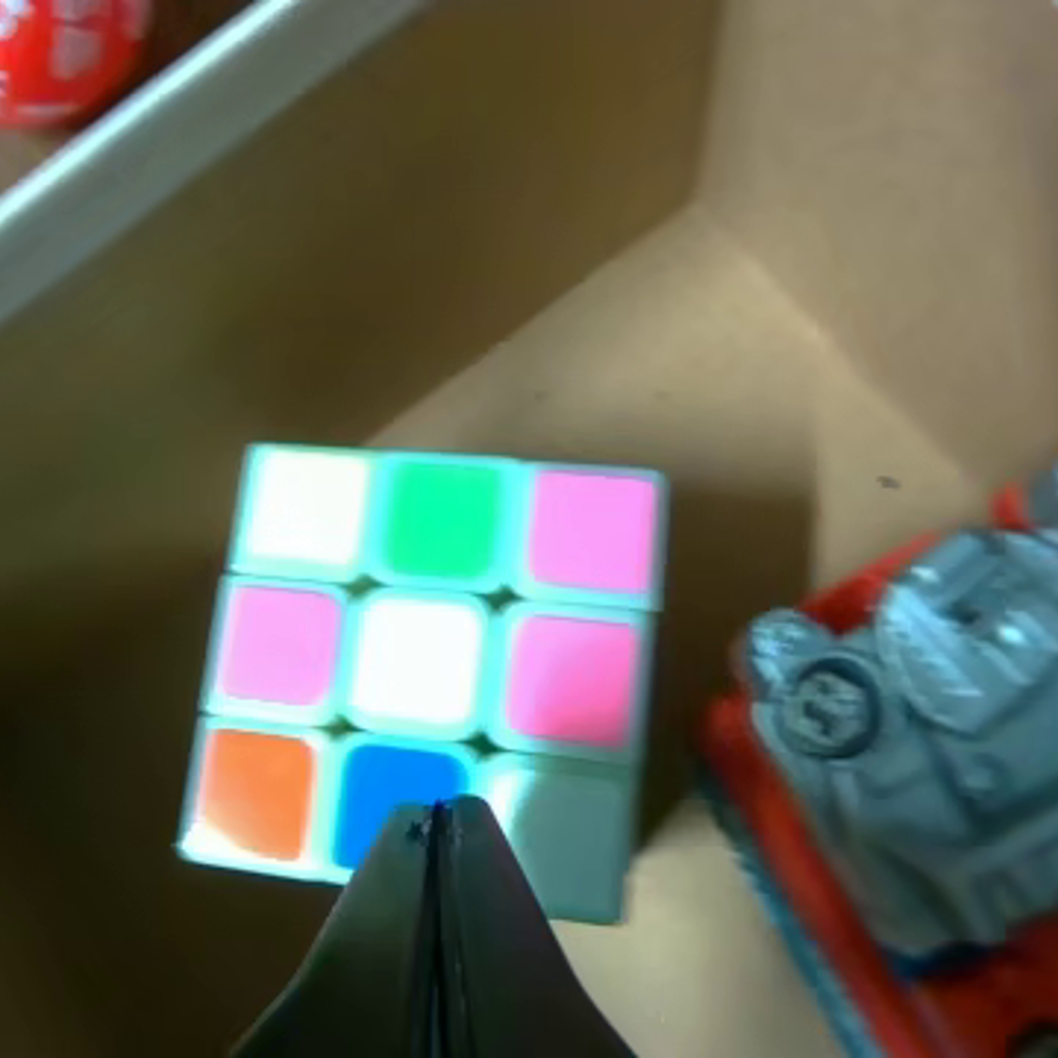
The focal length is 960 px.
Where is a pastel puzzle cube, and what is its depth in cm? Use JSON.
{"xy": [445, 577], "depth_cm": 12.2}
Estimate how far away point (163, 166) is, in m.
0.102
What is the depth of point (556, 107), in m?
0.136
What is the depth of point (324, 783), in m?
0.119
